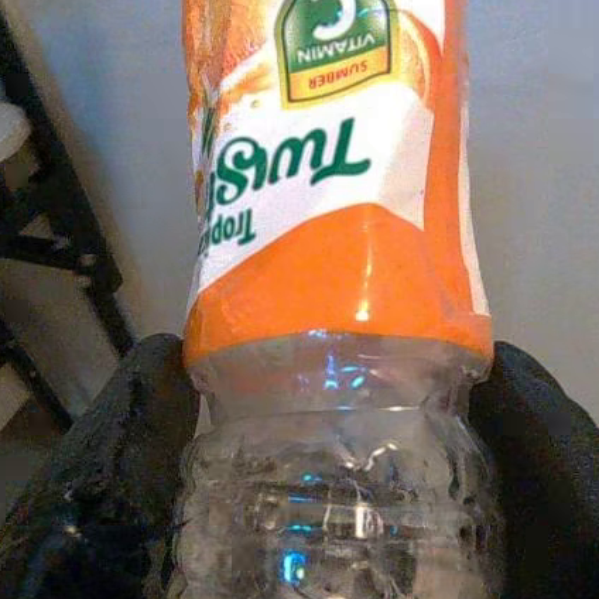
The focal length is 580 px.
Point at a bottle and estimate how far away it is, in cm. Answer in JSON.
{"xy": [338, 537], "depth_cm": 6.5}
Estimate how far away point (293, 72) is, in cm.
8.5
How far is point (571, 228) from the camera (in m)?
0.39
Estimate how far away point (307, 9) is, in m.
0.09
